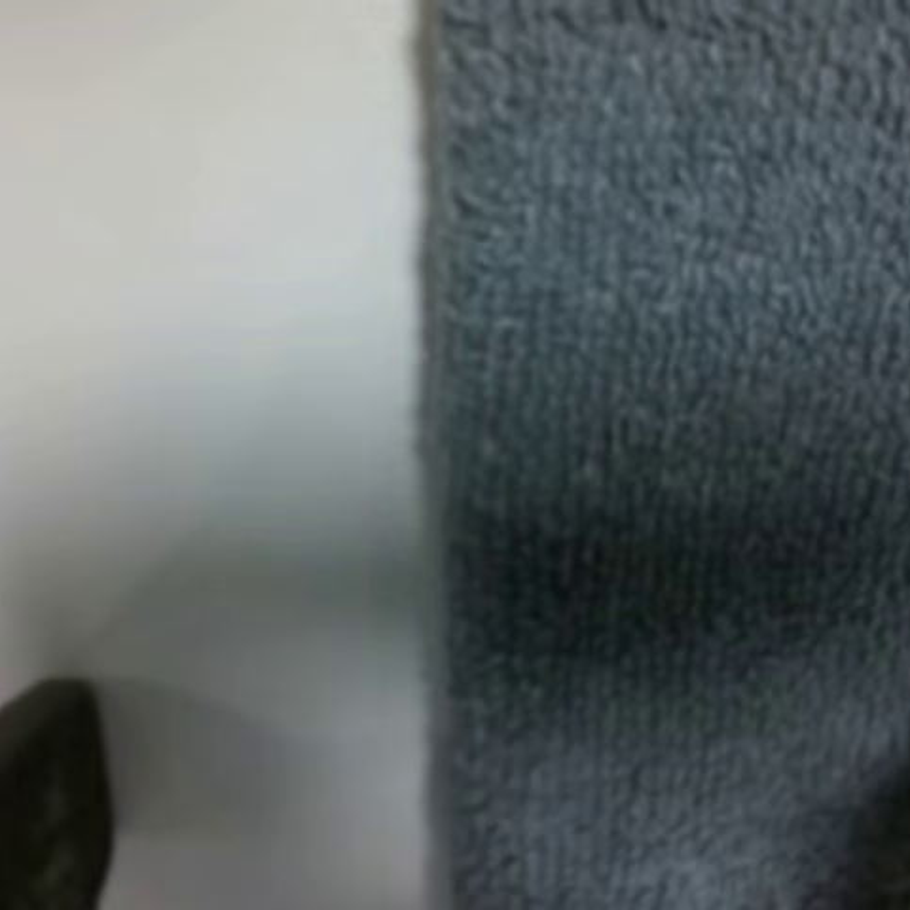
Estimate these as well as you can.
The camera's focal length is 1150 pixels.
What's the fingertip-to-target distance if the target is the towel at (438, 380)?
It's 4.1 centimetres.
